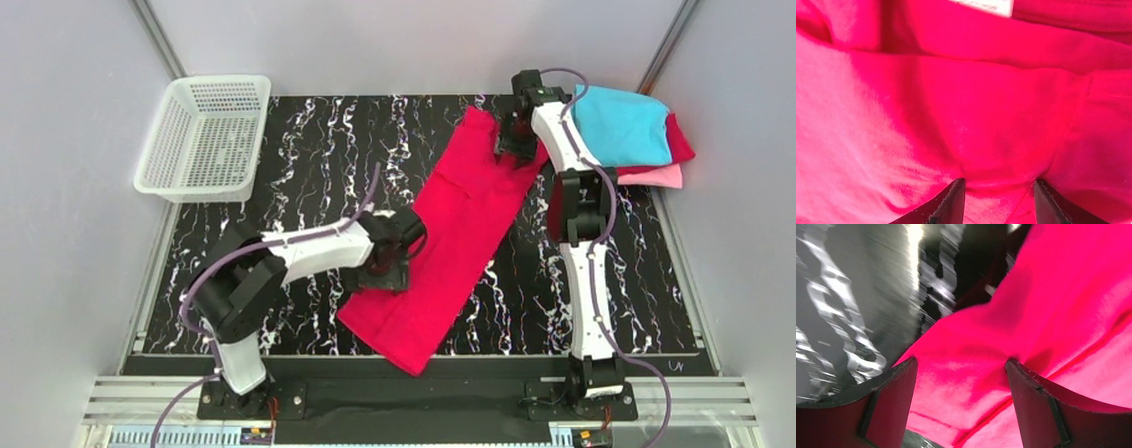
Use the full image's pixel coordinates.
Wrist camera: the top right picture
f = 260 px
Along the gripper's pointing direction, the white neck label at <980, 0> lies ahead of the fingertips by 32 mm.
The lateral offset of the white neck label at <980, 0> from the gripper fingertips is 7 mm to the left.
